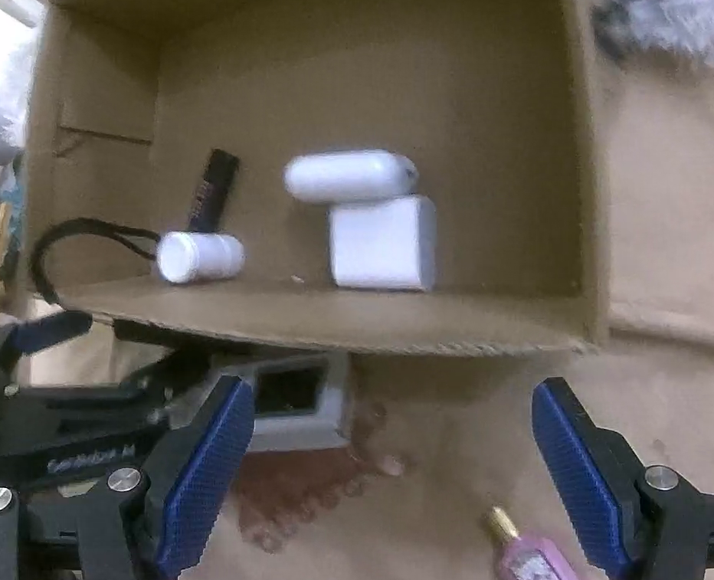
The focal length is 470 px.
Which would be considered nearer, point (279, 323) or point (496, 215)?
point (279, 323)

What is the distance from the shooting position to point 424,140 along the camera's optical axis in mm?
219

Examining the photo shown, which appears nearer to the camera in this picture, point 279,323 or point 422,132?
point 279,323

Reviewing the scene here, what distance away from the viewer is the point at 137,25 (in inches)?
10.26

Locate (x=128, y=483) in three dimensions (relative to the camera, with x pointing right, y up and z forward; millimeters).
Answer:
(-41, -34, 71)

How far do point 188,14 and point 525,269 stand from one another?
0.260m

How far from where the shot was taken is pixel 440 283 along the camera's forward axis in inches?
8.54

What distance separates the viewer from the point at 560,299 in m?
0.181

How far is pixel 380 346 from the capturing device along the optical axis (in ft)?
0.429

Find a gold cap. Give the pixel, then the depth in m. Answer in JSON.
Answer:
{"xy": [503, 525], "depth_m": 0.174}

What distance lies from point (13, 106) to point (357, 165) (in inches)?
18.02

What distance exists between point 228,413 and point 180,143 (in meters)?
0.249

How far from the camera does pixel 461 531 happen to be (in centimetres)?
18.4

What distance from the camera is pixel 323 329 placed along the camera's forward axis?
0.495 feet

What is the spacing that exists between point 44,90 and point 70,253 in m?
0.101

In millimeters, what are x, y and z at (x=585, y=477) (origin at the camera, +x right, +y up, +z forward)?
(40, -34, 73)

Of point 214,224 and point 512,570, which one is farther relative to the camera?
point 214,224

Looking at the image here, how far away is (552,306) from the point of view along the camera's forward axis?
162 mm
